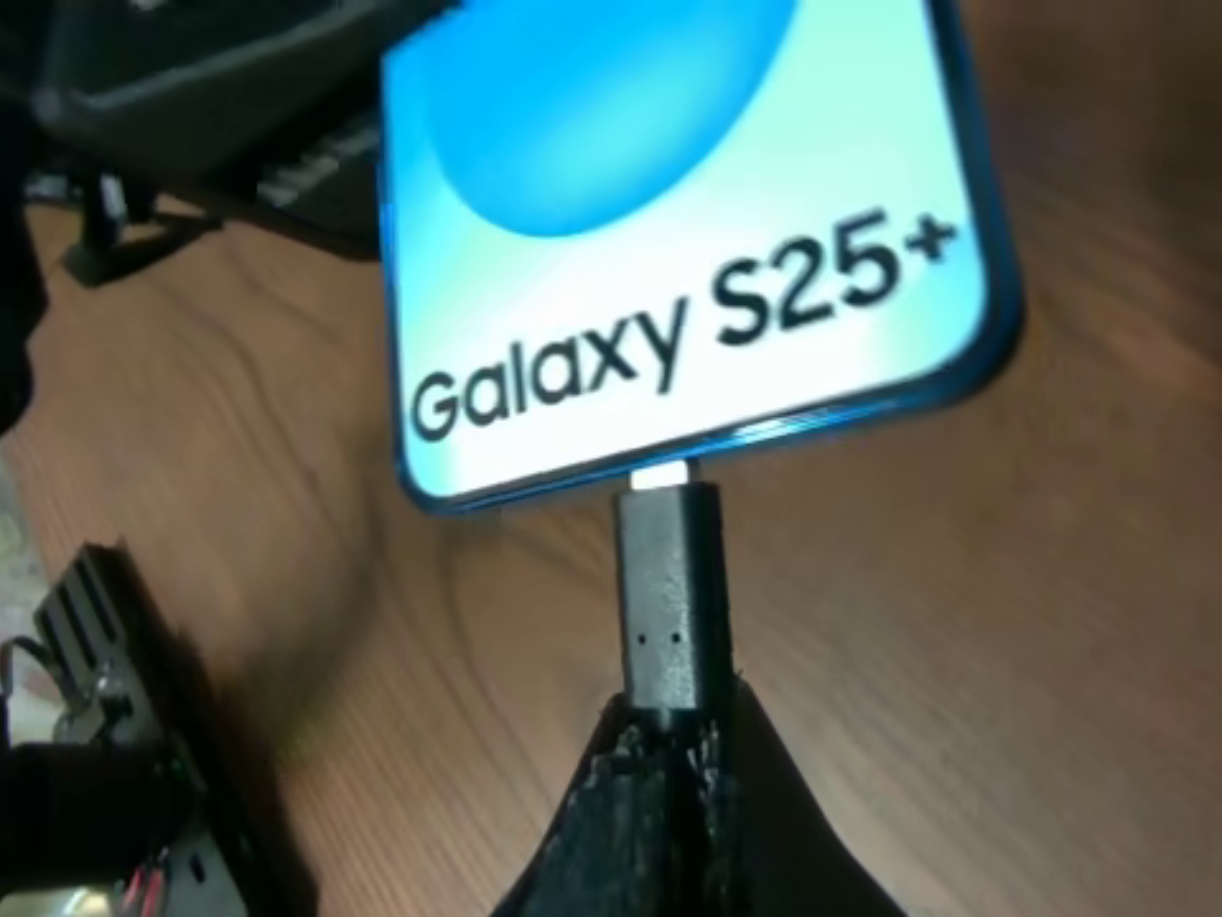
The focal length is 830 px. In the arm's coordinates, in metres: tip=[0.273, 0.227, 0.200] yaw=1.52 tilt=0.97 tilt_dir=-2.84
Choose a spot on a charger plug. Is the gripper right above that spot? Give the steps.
Charger plug: at (670, 607)
Spot straight below the gripper: (953, 824)
Offset right in the picture ≈ 0.008 m, ignoring height (the point only appears left of the landing spot because of the viewpoint)
Offset up in the picture ≈ 0.013 m
Picture right, in the arm's axes = (cos(yaw), sin(yaw)) = (cos(1.52), sin(1.52)) = (0.051, 0.999)
Picture up, in the arm's axes = (-sin(yaw), cos(yaw)) = (-0.999, 0.051)
Move = offset right × picture right + offset up × picture up = 0.008 × (0.051, 0.999) + 0.013 × (-0.999, 0.051) = (-0.013, 0.009) m
Target = tip + move = (0.273, 0.227) + (-0.013, 0.009) = (0.260, 0.236) m
Distance to move = √((-0.013)² + 0.009²) = 0.016 m
Lined up (within 0.02 m)? 0.016 < 0.02, so yes
